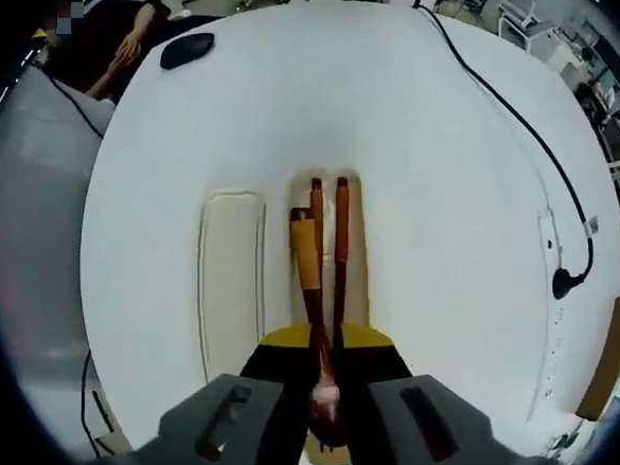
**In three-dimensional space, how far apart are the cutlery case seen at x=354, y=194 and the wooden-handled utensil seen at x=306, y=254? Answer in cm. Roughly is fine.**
6

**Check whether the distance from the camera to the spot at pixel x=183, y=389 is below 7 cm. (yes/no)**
no

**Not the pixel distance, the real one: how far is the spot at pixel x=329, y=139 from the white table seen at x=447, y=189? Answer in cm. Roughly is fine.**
11

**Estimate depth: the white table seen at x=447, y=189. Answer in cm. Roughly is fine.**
16

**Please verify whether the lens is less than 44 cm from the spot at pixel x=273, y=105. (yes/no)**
yes

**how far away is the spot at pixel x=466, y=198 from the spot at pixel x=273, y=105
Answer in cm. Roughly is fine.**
20

